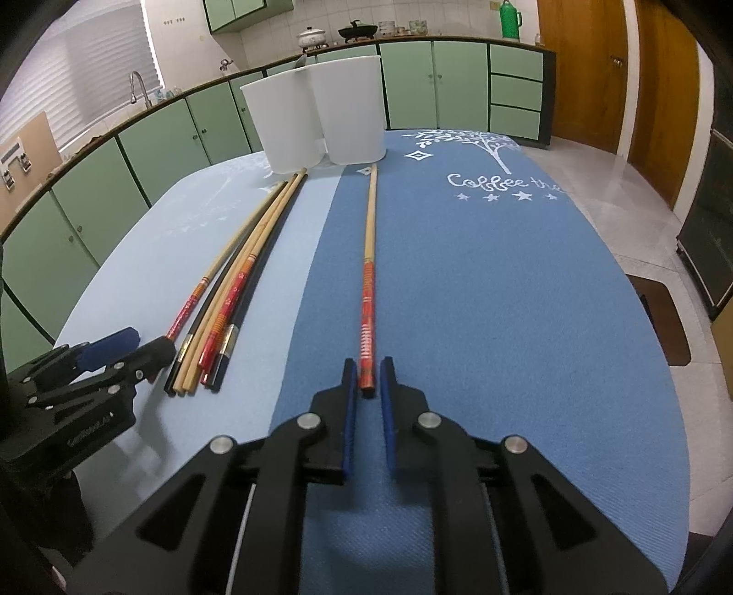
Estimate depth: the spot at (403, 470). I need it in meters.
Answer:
0.06
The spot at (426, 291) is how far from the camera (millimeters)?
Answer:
153
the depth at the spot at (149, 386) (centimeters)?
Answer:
13
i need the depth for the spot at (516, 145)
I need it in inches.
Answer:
12
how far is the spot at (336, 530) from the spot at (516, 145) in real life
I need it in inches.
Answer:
17
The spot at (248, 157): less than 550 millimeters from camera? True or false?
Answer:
True.
